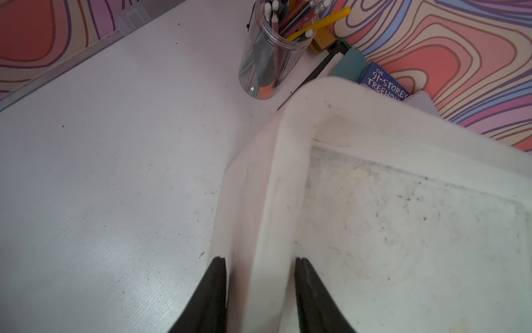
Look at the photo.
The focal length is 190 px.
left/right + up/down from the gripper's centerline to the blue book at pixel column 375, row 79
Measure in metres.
0.230 meters to the right; 0.059 meters up.
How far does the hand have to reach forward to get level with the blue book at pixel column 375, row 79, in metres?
0.362 meters.
